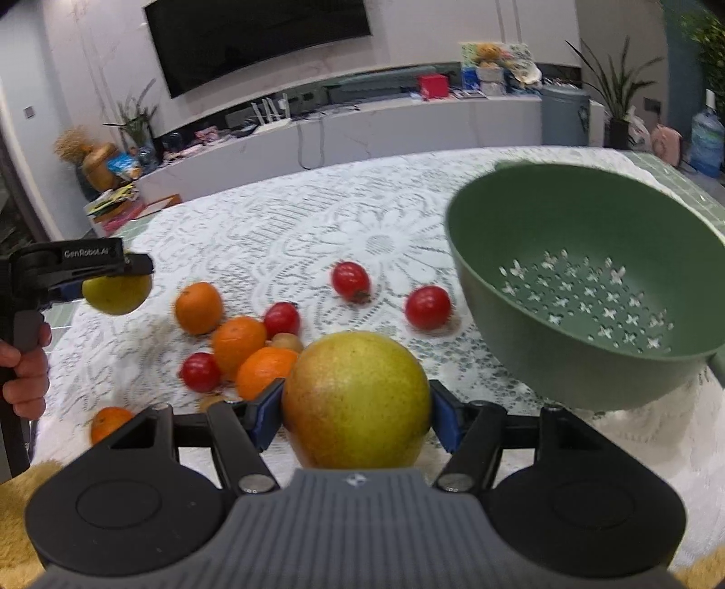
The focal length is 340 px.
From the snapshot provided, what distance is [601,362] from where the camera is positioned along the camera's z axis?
0.10m

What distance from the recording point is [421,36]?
4.389 feet

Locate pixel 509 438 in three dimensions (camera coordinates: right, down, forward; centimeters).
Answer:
(4.2, 3.7, 8.2)

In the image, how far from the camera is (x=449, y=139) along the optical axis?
1.50 meters

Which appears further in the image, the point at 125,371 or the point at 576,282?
the point at 125,371

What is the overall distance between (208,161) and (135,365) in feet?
5.75

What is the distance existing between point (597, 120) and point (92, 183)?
3139 mm

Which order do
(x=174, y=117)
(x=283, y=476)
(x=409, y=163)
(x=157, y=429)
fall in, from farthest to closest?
(x=174, y=117)
(x=409, y=163)
(x=283, y=476)
(x=157, y=429)

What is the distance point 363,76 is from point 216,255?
5.550ft

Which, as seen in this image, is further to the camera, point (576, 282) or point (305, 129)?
point (305, 129)

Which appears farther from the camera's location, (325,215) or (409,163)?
(409,163)

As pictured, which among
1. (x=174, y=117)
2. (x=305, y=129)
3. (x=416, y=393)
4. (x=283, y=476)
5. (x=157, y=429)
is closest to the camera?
(x=157, y=429)

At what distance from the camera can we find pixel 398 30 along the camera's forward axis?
1.32m

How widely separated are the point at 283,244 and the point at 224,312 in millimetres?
109

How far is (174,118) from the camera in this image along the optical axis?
169.0cm

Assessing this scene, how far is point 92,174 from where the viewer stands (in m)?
1.67

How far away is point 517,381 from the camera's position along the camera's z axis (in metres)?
0.19

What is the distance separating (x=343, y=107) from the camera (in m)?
1.58

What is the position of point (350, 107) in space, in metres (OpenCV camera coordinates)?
(-0.034, -1.041, 1.576)

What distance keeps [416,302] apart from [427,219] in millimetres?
154

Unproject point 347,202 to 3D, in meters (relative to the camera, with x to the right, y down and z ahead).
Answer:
(-0.012, -0.128, 0.415)

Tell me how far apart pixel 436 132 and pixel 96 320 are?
160.2cm

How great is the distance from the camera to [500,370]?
0.645ft
